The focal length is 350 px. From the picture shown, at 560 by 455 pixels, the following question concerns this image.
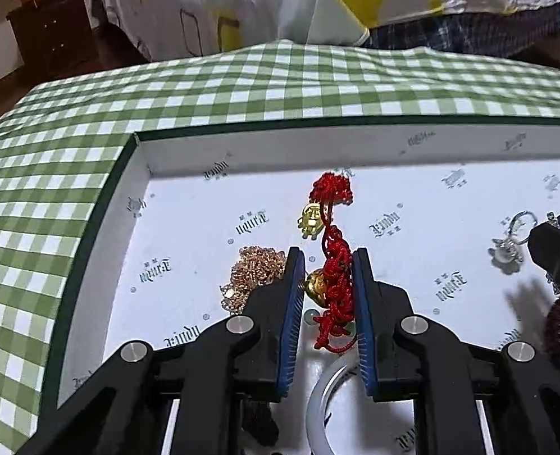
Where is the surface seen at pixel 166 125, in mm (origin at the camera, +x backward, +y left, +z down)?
(-258, 92, -77)

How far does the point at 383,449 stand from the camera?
0.116 m

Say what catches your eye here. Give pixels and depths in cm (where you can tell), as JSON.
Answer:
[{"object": "white bangle", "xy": [328, 440]}, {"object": "gold chain", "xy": [255, 272]}, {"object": "shallow tray", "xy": [272, 154], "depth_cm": 20.8}, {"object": "red knotted charm", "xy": [337, 277], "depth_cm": 12.5}, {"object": "counter", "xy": [19, 204]}]

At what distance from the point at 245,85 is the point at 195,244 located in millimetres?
159

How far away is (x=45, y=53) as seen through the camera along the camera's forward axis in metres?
1.432

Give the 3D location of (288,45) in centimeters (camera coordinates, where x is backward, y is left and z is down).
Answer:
(-33.9, -0.6, -19.5)

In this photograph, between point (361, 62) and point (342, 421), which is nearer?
point (342, 421)

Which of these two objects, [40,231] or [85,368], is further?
[40,231]

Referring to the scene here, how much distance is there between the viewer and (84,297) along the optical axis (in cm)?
14.6

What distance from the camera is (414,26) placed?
41.0cm

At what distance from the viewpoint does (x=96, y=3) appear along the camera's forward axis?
1652mm

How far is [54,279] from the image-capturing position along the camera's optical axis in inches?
7.14

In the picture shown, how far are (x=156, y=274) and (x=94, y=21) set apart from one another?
7.692 ft

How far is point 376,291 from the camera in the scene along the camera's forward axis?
94 mm

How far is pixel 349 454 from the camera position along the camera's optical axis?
0.384ft

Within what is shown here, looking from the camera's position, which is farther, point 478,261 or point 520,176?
point 520,176

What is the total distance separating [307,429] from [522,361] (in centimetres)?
8.9

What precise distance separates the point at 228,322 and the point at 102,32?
235.8cm
